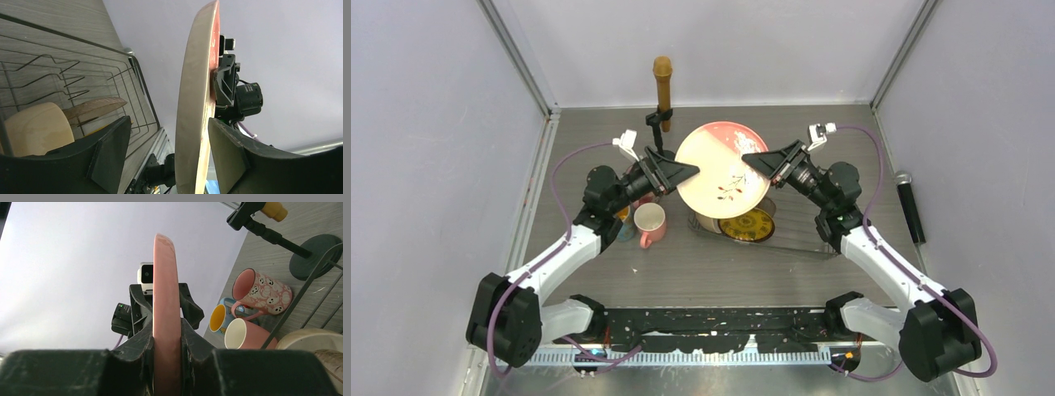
Prompt: Whether the cream bowl seen at (36, 129) is to the gripper's right. Answer yes or no.
Response: no

